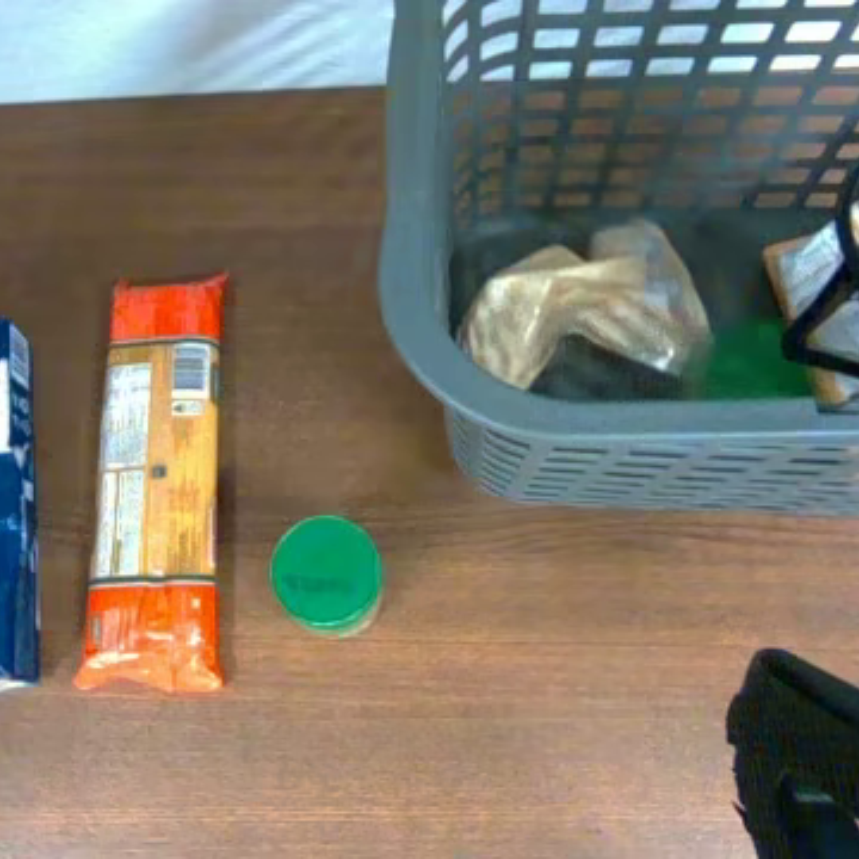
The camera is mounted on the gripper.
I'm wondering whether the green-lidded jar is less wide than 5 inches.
Yes
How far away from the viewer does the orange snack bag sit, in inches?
20.2 inches
